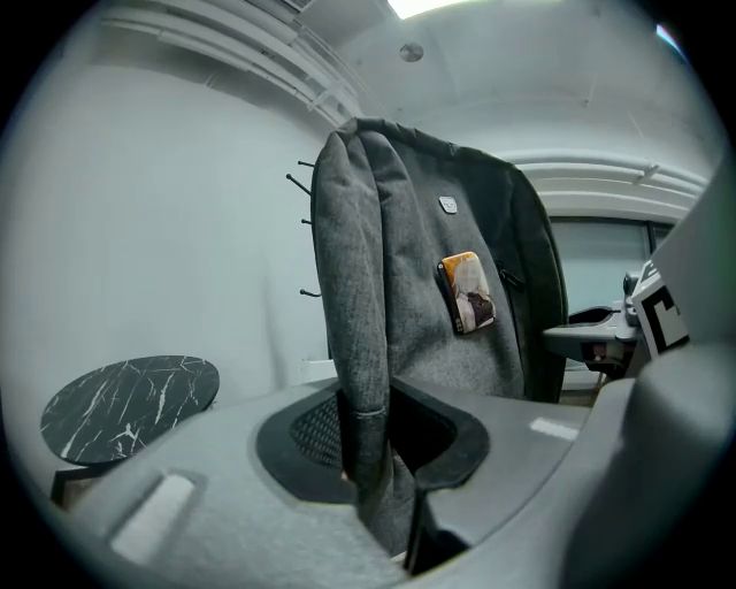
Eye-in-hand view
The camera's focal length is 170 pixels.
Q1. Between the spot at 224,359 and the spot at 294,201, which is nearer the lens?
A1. the spot at 224,359

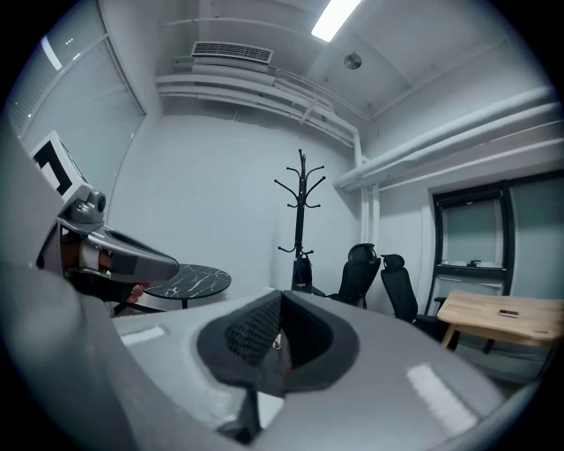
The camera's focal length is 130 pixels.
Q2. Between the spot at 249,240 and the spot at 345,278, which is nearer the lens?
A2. the spot at 345,278

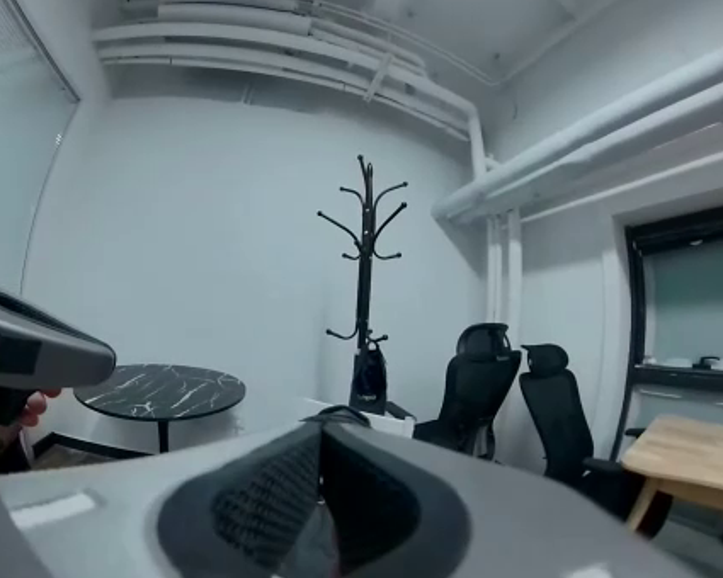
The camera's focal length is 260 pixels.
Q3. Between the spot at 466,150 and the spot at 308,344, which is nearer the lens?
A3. the spot at 308,344

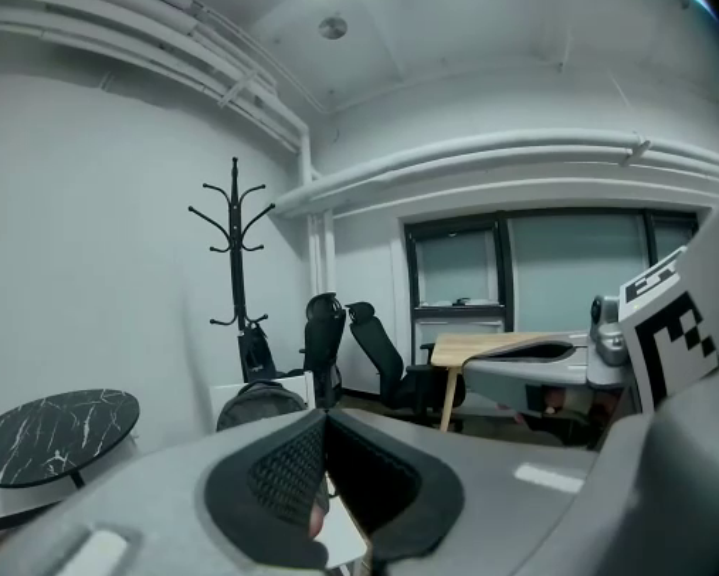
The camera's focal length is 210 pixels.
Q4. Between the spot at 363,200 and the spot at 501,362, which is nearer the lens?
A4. the spot at 501,362

